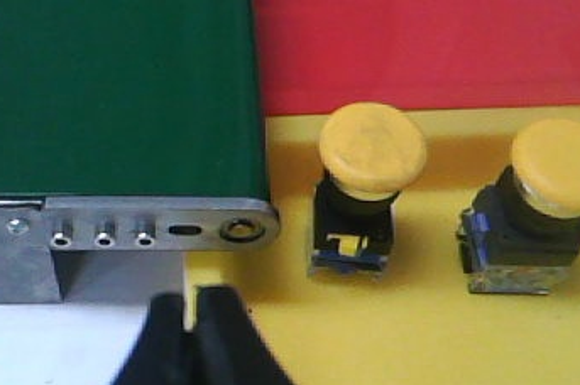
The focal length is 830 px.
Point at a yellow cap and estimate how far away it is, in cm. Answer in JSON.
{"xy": [371, 144], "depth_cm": 28.7}
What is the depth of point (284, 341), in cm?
32.2
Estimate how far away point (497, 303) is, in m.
0.335
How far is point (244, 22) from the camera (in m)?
0.334
